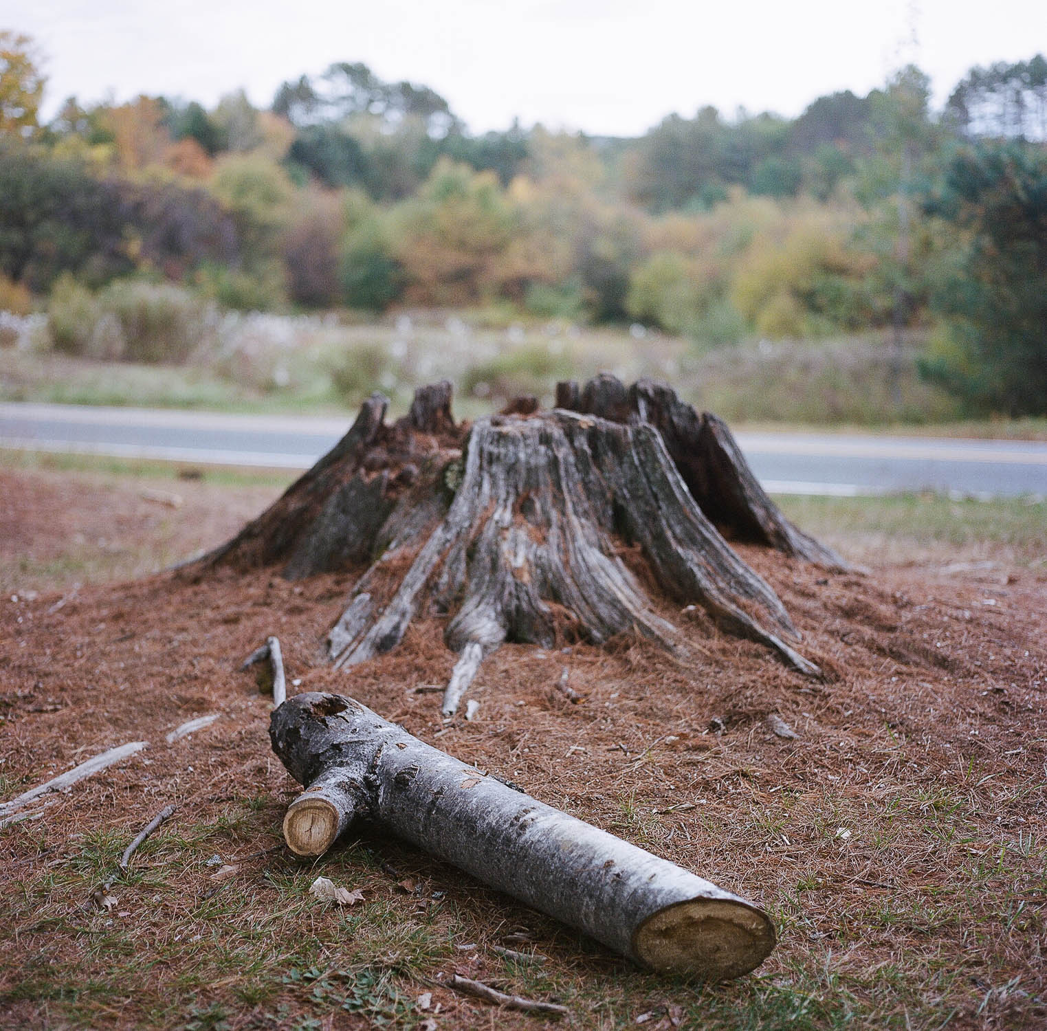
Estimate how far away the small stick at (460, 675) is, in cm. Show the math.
Edges: (478, 643), (442, 714)
Real size ≈ 32.1 cm
Apparent size = √((478 - 442)² + (714 - 643)²) = 80 px
Focal length ≈ 940 px
Depth = focal length × real size / apparent size = 940 × 32.1 / 80 = 377.2 cm
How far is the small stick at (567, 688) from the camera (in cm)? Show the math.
Edges: (562, 668), (579, 702)
Real size ≈ 15.2 cm
Apparent size = √((579 - 562)² + (702 - 668)²) = 38 px
Depth = focal length × real size / apparent size = 940 × 15.2 / 38 = 376.0 cm
